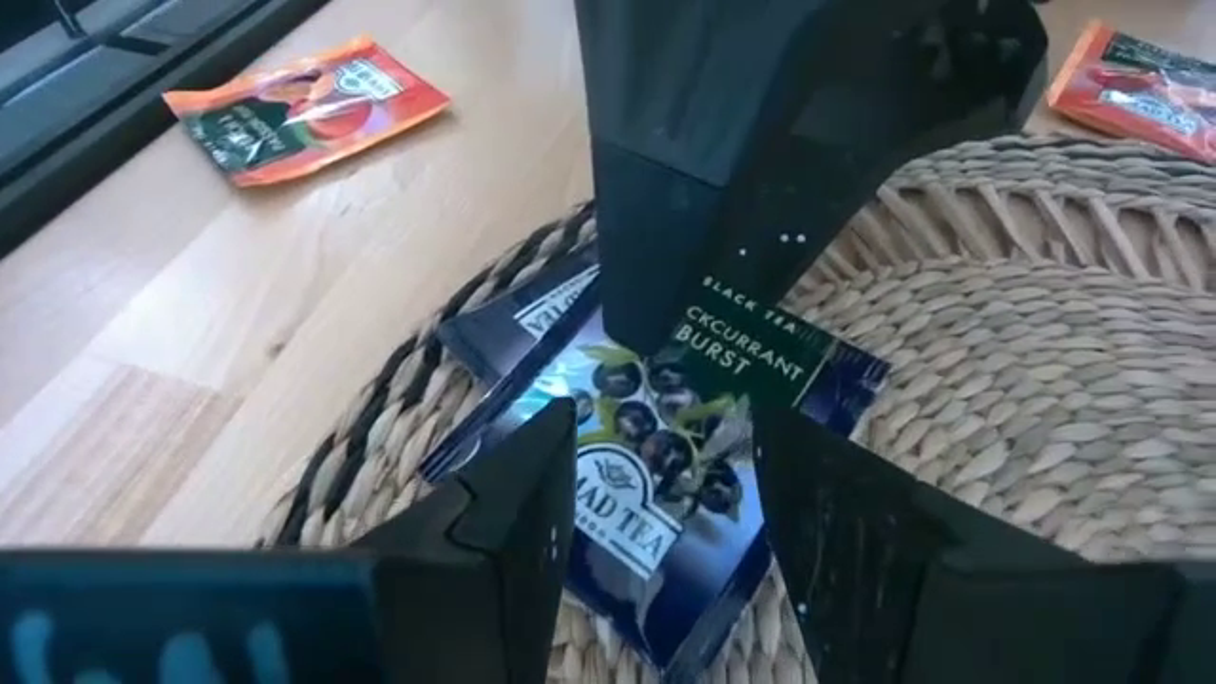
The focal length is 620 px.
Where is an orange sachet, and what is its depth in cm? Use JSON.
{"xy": [297, 114], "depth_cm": 20.5}
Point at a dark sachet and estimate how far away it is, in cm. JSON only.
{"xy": [669, 550], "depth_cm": 11.6}
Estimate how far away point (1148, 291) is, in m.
0.173
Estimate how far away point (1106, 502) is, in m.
0.133
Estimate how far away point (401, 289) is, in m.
0.164
